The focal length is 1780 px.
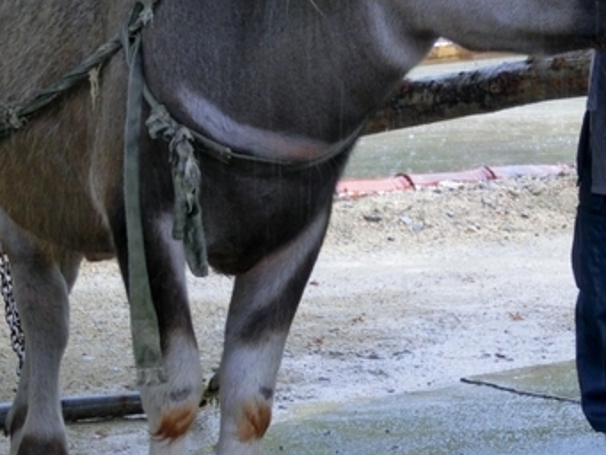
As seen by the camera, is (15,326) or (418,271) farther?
(418,271)

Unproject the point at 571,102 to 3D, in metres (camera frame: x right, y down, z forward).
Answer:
(1.87, -0.87, 12.30)

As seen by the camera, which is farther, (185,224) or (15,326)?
(15,326)

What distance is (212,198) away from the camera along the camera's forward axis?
3.88 meters

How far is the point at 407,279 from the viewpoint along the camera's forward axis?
7.33 meters

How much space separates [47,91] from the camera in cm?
414

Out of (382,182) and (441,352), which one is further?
(382,182)

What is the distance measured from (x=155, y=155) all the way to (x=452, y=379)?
2229 mm

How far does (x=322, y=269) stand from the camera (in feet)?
24.6

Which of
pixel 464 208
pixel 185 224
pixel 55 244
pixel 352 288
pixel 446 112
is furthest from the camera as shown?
pixel 464 208

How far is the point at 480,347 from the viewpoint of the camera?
6235 millimetres

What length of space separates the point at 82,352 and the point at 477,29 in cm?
292

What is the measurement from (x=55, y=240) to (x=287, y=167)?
913 millimetres

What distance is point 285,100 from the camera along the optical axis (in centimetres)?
381

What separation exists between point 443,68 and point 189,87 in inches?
305

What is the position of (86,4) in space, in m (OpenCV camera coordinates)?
(-0.51, -0.53, 4.22)

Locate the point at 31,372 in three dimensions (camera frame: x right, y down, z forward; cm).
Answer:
(-72, 38, 479)

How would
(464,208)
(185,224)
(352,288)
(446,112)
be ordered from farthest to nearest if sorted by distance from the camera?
(464,208) > (352,288) > (446,112) > (185,224)

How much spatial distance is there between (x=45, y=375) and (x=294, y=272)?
1.01m

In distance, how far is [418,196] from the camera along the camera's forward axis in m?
8.69

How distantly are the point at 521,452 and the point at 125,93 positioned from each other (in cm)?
162

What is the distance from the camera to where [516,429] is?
5042 millimetres

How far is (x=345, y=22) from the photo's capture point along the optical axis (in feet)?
12.4
